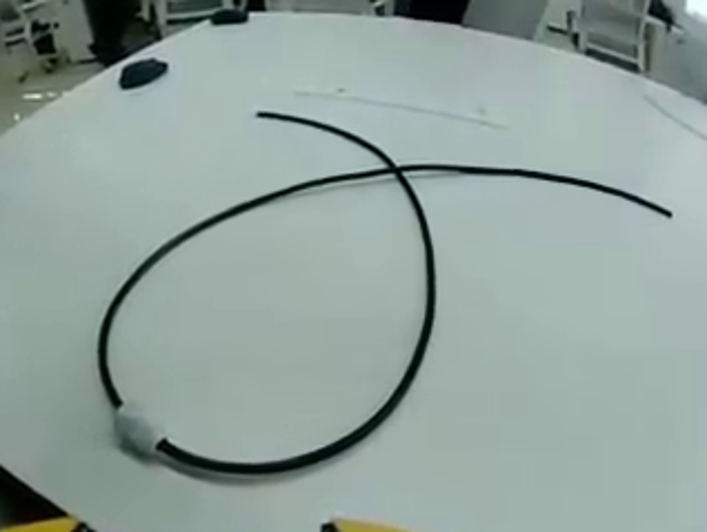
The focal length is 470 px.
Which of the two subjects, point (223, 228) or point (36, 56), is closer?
point (223, 228)

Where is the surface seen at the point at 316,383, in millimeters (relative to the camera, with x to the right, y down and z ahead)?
(-20, 68, 268)

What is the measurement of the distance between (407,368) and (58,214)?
361mm

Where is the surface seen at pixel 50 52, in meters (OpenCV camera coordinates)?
(-2.638, -2.146, 3.417)

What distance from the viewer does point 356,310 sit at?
0.315 metres

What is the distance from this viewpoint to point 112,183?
0.438 meters

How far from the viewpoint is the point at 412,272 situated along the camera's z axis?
34.6cm

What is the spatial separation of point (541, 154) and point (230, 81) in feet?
1.489

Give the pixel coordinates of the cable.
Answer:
[430, 259]

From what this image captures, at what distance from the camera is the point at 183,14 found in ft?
8.535

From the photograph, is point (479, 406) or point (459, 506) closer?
point (459, 506)

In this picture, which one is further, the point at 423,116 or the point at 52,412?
the point at 423,116

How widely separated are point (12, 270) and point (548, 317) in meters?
0.441

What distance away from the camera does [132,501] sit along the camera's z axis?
201 millimetres

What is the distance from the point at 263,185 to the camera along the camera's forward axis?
0.429 m

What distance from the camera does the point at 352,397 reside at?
0.263 m

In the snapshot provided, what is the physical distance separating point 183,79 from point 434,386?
64.6 cm

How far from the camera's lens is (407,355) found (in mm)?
289
